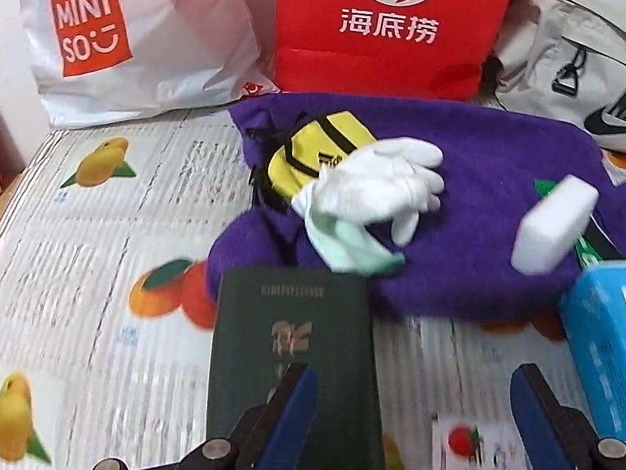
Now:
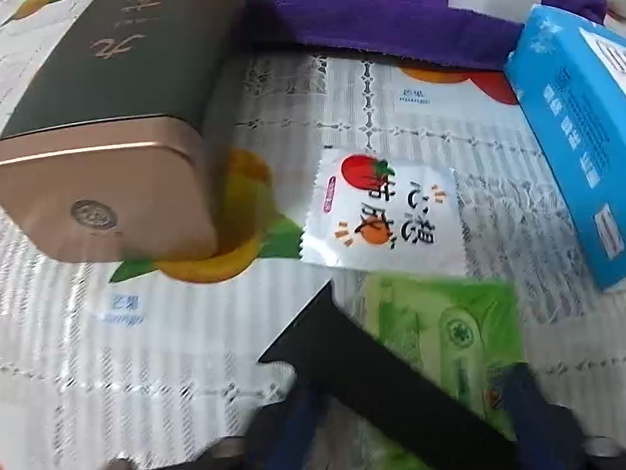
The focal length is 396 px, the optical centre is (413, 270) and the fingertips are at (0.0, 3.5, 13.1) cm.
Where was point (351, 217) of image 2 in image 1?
out of view
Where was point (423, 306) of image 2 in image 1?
out of view
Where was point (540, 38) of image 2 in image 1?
[592, 301]
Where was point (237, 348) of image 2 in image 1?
out of view
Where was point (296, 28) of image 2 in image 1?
[398, 305]
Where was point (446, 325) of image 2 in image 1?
out of view
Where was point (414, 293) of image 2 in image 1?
out of view
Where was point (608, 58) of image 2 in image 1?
out of view
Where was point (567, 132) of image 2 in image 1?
[603, 385]
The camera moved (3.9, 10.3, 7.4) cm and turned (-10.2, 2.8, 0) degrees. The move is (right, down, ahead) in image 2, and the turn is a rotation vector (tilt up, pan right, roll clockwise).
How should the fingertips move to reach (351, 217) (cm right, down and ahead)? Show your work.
Match in image 1: out of view, so can't triangulate
Estimated depth ≈ 14.9 cm
Right of the camera = (x − centre x) × depth / focal length = (351 − 413) × 14.9 / 396 = -2.3 cm
Down from the camera = (y − centre y) × depth / focal length = (217 − 270) × 14.9 / 396 = -2.0 cm
From the fingertips = (right, down, depth) − fingertips = (-2.3, -2.0, 14.9) − (0.0, 3.5, 13.1) = (-2.3, -5.5, 1.8) cm
Would the fingertips close on that exact spot? no
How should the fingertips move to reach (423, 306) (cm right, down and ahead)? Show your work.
Match in image 1: out of view, so can't triangulate
Estimated depth ≈ 12.0 cm
Right of the camera = (x − centre x) × depth / focal length = (423 − 413) × 12.0 / 396 = 0.3 cm
Down from the camera = (y − centre y) × depth / focal length = (306 − 270) × 12.0 / 396 = 1.1 cm
From the fingertips = (right, down, depth) − fingertips = (0.3, 1.1, 12.0) − (0.0, 3.5, 13.1) = (0.3, -2.4, -1.1) cm
Would the fingertips close on that exact spot? no
